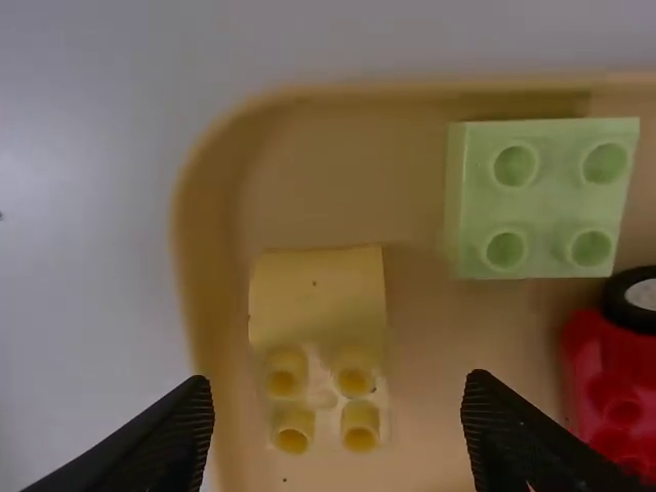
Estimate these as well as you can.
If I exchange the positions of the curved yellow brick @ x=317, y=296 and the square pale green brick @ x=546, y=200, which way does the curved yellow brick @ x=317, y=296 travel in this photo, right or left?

right

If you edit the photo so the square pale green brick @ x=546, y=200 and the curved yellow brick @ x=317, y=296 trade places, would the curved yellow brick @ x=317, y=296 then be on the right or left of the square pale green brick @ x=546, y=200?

right

